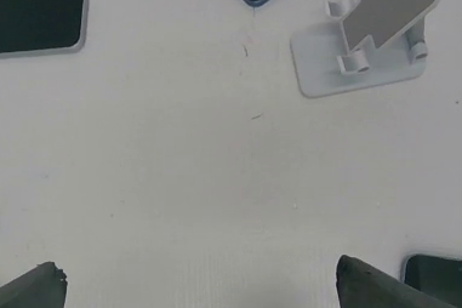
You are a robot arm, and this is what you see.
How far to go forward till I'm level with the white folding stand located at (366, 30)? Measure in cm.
26.3 centimetres
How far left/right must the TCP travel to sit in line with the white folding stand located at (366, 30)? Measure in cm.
right 12.9 centimetres
